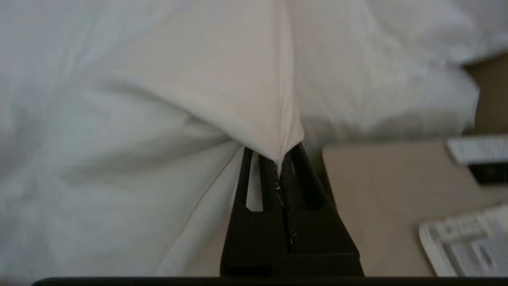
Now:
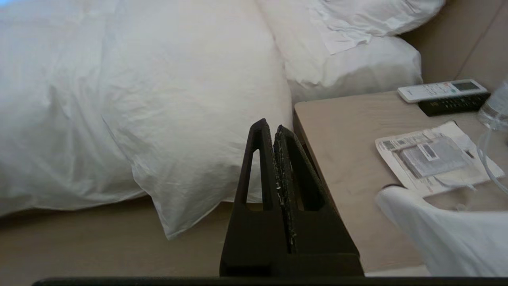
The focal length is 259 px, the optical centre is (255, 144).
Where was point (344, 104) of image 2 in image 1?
[381, 156]
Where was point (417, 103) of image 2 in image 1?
[469, 166]
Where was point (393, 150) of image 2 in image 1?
[439, 242]
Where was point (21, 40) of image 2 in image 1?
out of view
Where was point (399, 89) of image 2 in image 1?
[449, 143]
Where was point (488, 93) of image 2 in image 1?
out of view
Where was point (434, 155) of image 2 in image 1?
[491, 263]
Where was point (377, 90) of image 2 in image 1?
[419, 135]
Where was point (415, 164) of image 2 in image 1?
[465, 269]
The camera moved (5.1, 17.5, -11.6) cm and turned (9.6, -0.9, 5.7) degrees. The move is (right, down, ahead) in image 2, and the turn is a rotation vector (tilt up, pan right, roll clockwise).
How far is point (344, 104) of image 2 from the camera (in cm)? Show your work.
Same point in image 1: (381, 156)
Lens distortion: small
With the camera's turn undone = (381, 156) rotated by (-9.6, 0.9, -5.7) degrees = (391, 187)
Parallax in y = 187 - 104 = 83 px
Pixels from centre = 187 - 144 = 43 px
Depth = (focal length · move down - pixels from centre · move ahead) / parallax = (259 · 17.5 - 43 · (-11.6)) / 83 = (4532.5 - (-498.8)) / 83 = 5031.3 / 83 = 60.6 cm
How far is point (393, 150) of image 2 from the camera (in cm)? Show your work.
Same point in image 1: (439, 242)
Lens distortion: small
With the camera's turn undone = (439, 242) rotated by (-9.6, 0.9, -5.7) degrees = (472, 275)
Parallax in y = 275 - 150 = 125 px
Pixels from centre = 275 - 144 = 131 px
Depth = (focal length · move down - pixels from centre · move ahead) / parallax = (259 · 17.5 - 131 · (-11.6)) / 125 = (4532.5 - (-1519.6)) / 125 = 6052.1 / 125 = 48.4 cm
